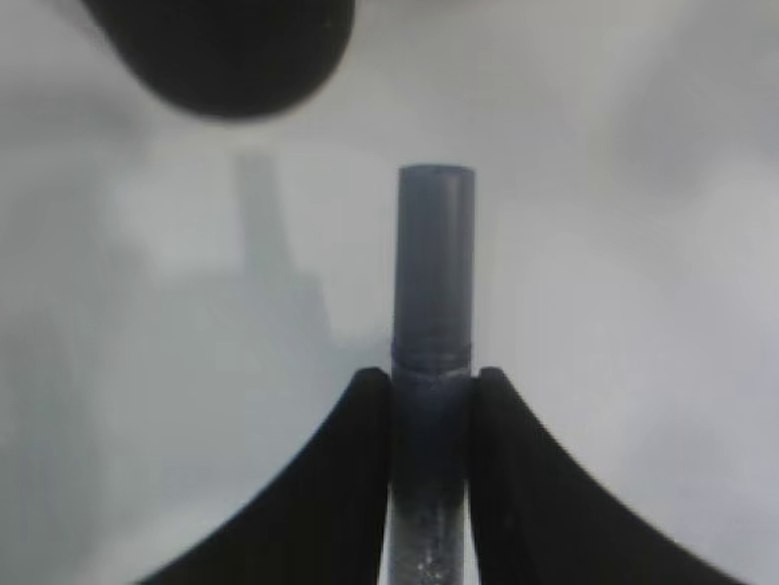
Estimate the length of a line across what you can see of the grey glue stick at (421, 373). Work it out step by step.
Physical size ≈ 1.3 cm
Opposite edges: (390, 373), (469, 375)
Size in pixels = √((469 − 390)² + (375 − 373)²) = 79 px
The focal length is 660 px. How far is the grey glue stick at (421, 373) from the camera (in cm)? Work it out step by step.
Depth = focal length × physical size / size in pixels = 660 × 1.3 / 79 = 10.9 cm
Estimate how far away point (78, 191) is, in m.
0.199
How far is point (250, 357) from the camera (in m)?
0.199
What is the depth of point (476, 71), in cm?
21.7
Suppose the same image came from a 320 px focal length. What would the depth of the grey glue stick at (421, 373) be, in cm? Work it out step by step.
Depth = focal length × physical size / size in pixels = 320 × 1.3 / 79 = 5.3 cm
